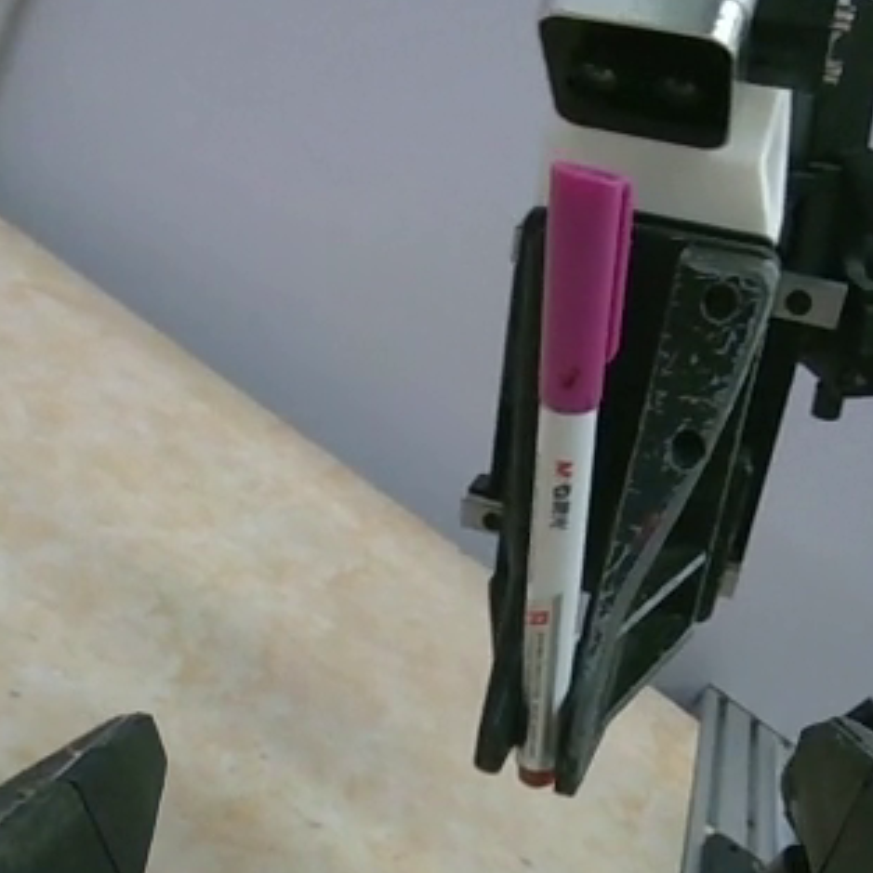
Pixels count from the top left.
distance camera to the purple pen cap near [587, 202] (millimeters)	166
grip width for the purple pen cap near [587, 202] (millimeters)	13
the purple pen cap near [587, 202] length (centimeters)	4
